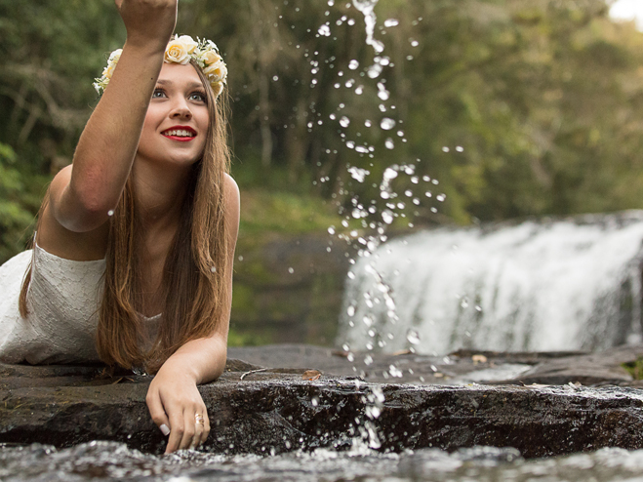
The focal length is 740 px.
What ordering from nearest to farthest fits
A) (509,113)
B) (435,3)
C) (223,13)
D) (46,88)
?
1. (46,88)
2. (223,13)
3. (435,3)
4. (509,113)

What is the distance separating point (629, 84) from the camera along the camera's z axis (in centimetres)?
1771

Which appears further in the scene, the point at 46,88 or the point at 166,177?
the point at 46,88

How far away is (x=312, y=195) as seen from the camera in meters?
16.8

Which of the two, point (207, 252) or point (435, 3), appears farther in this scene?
point (435, 3)

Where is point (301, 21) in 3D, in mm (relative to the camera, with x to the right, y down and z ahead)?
(-377, -4204, 14148)

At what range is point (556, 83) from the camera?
1884 cm

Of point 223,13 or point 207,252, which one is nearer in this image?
point 207,252

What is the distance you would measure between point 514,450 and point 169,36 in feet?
4.39

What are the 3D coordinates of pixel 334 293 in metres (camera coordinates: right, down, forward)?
(0.18, 0.76, 10.82)

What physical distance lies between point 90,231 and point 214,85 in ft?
2.24

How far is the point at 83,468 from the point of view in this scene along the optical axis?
64.0 inches

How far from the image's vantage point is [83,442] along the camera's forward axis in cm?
180

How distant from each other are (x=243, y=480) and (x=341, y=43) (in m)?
14.0

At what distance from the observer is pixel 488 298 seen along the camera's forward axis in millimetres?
8725

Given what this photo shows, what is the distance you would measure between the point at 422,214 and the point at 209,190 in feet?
50.1

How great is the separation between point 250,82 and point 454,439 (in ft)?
41.0

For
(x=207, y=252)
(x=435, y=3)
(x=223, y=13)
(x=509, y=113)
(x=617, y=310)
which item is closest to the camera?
(x=207, y=252)

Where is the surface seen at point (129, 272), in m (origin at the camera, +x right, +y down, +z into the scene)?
(-0.61, 0.10, 2.33)

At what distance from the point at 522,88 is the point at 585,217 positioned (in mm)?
10073

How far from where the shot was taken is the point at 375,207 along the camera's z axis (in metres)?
16.3

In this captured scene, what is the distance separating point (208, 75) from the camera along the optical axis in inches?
97.8

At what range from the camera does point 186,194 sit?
2.43m
